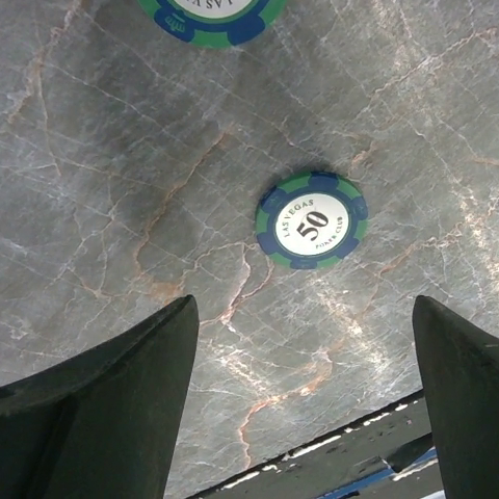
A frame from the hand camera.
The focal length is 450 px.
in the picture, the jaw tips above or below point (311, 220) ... below
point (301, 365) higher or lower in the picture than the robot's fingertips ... lower
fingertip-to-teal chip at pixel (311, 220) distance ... 3 centimetres
